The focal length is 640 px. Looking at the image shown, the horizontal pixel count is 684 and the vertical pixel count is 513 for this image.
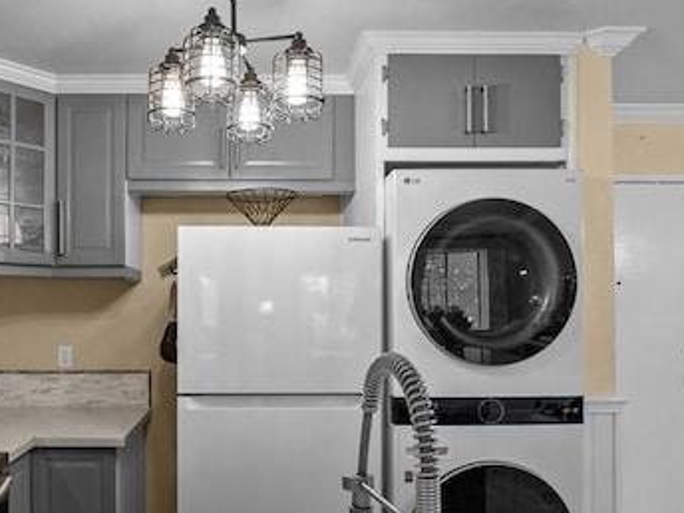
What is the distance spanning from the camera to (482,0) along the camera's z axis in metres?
2.29

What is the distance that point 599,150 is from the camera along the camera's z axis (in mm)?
2608

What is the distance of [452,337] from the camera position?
2257 millimetres

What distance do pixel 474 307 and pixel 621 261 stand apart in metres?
1.58

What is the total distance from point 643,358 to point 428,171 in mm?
1903

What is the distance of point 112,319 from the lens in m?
2.99

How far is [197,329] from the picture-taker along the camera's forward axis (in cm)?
220

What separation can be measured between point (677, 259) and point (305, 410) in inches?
91.9

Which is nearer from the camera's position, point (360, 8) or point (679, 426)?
point (360, 8)

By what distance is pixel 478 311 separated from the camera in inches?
89.4

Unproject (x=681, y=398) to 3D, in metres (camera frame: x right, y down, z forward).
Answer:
(1.70, 0.74, 3.51)

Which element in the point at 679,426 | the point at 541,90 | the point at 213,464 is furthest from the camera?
the point at 679,426

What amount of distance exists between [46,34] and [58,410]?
1.64 m

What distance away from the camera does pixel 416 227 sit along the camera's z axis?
2.27m

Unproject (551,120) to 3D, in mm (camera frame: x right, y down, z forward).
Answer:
(772, -505, 2618)

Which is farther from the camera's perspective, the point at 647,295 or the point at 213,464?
the point at 647,295

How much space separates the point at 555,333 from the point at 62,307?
219 centimetres

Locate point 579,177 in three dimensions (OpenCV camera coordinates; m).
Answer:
(0.80, -0.26, 2.38)

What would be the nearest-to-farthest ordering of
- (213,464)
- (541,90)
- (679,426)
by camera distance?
1. (213,464)
2. (541,90)
3. (679,426)

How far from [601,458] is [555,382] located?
18.6 inches

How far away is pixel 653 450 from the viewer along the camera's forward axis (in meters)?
3.47

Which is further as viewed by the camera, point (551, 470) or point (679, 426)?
point (679, 426)

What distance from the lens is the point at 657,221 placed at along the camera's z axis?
358 cm
